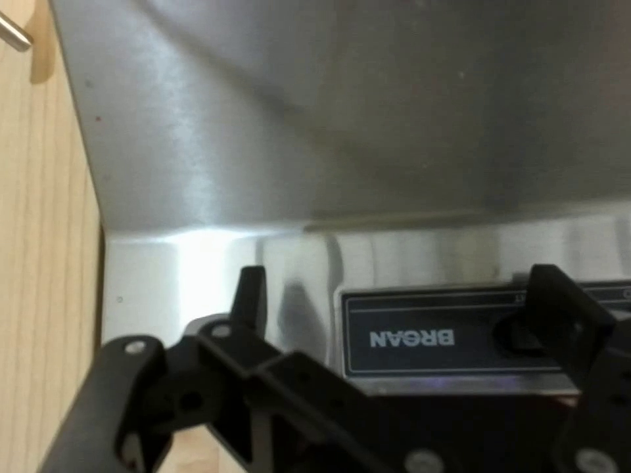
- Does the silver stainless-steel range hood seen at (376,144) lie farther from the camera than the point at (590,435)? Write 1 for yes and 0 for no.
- 1
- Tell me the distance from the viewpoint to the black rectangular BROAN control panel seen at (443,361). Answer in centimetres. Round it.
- Measured from the camera, the black rectangular BROAN control panel seen at (443,361) is 17 centimetres away.
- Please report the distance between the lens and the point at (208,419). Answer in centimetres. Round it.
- In this image, the depth of the point at (208,419) is roughly 11 centimetres.
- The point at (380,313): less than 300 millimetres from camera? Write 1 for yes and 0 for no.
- 1
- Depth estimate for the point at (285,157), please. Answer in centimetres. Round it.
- The point at (285,157) is at a depth of 16 centimetres.
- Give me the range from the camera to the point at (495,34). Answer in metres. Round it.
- Relative to the camera, the point at (495,34) sits at a depth of 0.12 metres.
